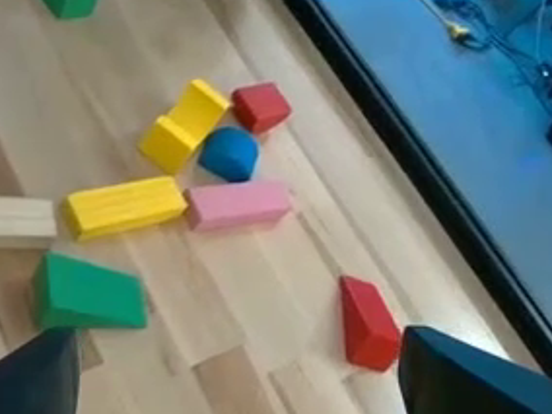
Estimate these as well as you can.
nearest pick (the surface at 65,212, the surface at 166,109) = the surface at 65,212
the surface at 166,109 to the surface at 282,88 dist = 0.12 meters
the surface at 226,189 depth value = 0.40 meters
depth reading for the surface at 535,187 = 2.59 meters
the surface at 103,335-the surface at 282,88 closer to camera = the surface at 103,335
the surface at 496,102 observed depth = 2.82 meters
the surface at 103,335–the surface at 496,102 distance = 2.73 meters
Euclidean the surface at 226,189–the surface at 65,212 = 0.11 meters
